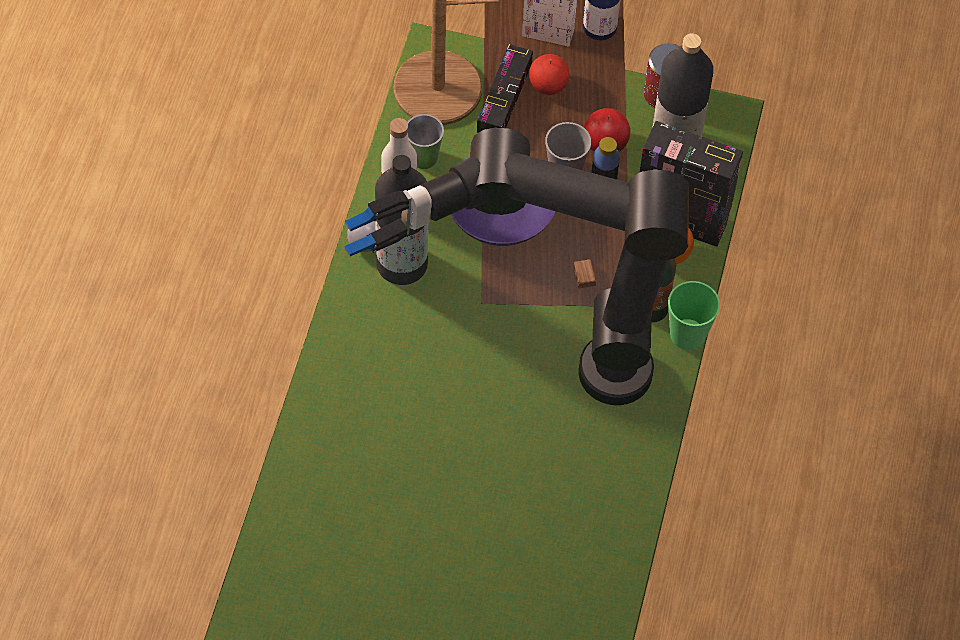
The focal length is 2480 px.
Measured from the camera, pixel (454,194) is 3.86 meters away.
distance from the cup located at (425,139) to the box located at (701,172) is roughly 0.53 meters
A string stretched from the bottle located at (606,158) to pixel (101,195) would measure 1.48 meters.
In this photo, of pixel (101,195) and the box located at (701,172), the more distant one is pixel (101,195).
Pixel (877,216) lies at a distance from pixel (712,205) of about 1.25 meters.
